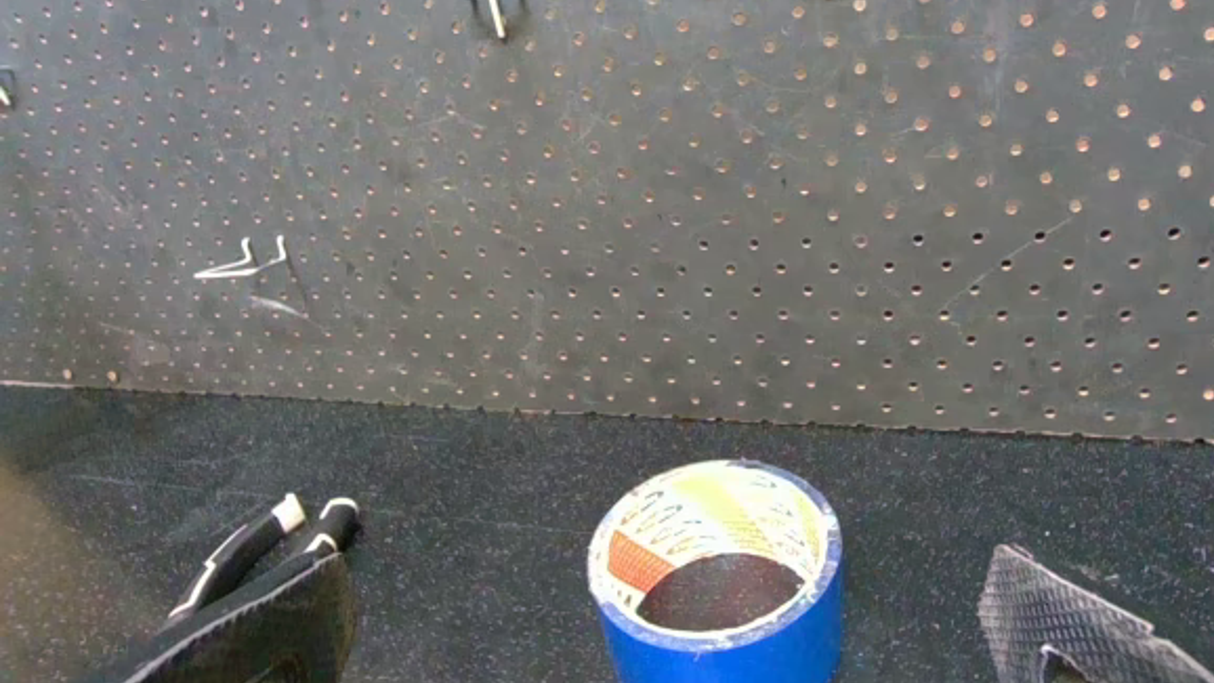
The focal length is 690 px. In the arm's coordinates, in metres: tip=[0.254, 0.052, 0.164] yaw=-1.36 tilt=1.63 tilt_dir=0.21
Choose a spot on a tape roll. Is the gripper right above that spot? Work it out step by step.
Tape roll: pixel (715, 593)
Spot straight below the gripper: below the picture
Offset right in the picture ≈ -0.012 m
Offset up in the picture ≈ 0.121 m
Picture right, in the arm's axes = (cos(yaw), sin(yaw)) = (cos(-1.36), sin(-1.36)) = (0.209, -0.978)
Picture up, in the arm's axes = (-sin(yaw), cos(yaw)) = (0.978, 0.209)
Move = offset right × picture right + offset up × picture up = -0.012 × (0.209, -0.978) + 0.121 × (0.978, 0.209) = (0.116, 0.037) m
Goal = tip + move = (0.254, 0.052) + (0.116, 0.037) = (0.370, 0.089) m
Length of the move = √(0.116² + 0.037²) = 0.122 m
Lined up (within 0.02 m)? 0.122 ≥ 0.02, so no
